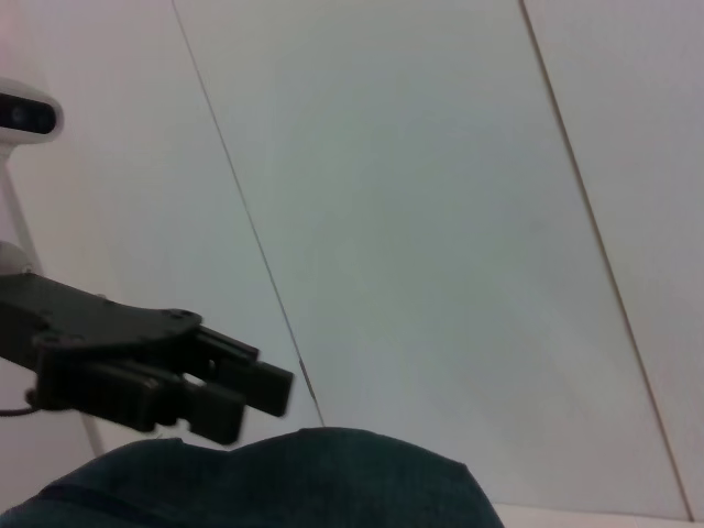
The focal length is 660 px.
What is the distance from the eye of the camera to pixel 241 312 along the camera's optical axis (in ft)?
2.534

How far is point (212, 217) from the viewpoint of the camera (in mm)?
754

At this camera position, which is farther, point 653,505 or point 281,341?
point 281,341

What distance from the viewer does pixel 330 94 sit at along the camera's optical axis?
54.8cm

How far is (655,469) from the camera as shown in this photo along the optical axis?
43.8cm

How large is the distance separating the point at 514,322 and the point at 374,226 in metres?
0.146

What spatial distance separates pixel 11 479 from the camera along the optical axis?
4.522 feet

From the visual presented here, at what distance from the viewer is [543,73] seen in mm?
409

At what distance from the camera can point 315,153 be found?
58.6 centimetres

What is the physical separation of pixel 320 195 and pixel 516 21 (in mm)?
245

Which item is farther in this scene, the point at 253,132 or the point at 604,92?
the point at 253,132

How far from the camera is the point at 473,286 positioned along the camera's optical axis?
501mm

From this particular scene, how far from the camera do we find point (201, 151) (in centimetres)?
72.6

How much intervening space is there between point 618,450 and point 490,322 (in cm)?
12.2

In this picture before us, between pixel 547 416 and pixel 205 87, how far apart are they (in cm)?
46.0

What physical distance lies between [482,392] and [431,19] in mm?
281

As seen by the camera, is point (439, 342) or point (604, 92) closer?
point (604, 92)

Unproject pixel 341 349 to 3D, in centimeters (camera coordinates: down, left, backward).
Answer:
(8.1, 1.7, -64.7)

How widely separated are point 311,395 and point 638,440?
0.356m

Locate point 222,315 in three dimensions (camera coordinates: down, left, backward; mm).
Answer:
(60, 165, -806)

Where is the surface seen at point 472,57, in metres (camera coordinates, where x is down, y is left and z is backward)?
(-0.137, -0.074, -0.441)
